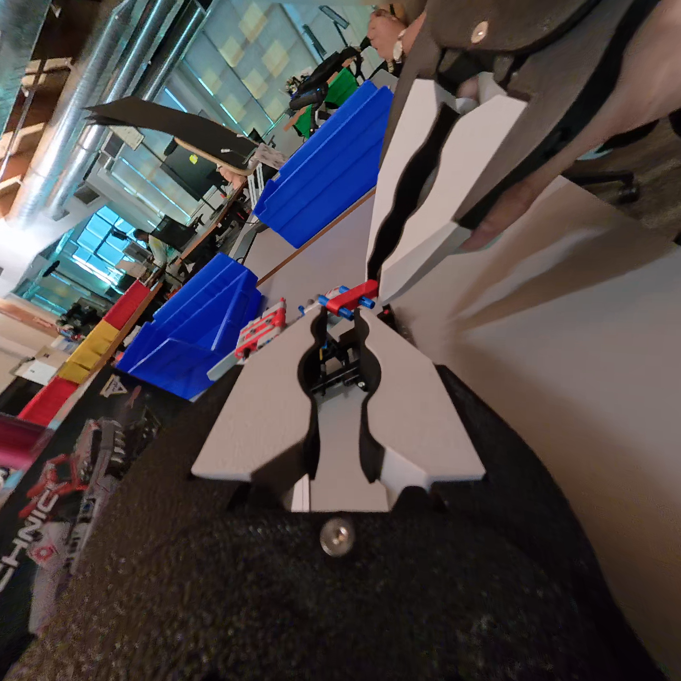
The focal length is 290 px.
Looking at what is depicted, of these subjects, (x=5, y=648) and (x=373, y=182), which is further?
(x=373, y=182)

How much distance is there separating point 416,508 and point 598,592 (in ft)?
0.098

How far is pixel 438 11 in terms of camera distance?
11.7 centimetres

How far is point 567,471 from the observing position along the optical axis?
0.131 meters

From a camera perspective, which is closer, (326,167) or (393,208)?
(393,208)

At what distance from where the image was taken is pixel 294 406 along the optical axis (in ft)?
0.264

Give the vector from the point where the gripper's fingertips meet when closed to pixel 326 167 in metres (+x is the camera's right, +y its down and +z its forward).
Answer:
(-0.023, -0.265, 0.310)

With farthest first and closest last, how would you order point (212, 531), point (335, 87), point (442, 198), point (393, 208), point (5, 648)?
1. point (335, 87)
2. point (5, 648)
3. point (393, 208)
4. point (442, 198)
5. point (212, 531)

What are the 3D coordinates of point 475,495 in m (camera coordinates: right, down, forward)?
(0.028, 0.033, 0.060)

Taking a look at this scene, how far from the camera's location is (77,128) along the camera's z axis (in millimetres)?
4742

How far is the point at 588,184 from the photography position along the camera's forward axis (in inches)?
40.55

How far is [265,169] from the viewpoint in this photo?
58.20 inches

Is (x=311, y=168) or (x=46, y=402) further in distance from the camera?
(x=46, y=402)

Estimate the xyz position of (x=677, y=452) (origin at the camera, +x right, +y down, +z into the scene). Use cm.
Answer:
(13.4, 4.4, 11.3)

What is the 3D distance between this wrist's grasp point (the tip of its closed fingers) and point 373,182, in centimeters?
42.5

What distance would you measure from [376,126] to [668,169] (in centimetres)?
118.6

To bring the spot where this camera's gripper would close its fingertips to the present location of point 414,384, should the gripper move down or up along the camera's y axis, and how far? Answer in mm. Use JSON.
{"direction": "down", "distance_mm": 28}

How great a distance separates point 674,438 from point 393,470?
13.2cm

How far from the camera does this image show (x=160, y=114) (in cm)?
94.8

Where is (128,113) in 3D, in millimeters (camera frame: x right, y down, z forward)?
(-656, -705, 886)

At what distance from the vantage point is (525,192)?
0.117m

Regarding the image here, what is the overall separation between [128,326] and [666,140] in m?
2.624

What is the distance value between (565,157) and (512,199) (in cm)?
2.0

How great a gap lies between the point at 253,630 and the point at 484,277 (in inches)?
9.56

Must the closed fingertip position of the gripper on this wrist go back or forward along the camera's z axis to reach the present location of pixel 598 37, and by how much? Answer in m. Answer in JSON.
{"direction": "back", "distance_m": 0.074}

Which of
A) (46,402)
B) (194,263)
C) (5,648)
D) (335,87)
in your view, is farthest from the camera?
(194,263)

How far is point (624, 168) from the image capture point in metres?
1.041
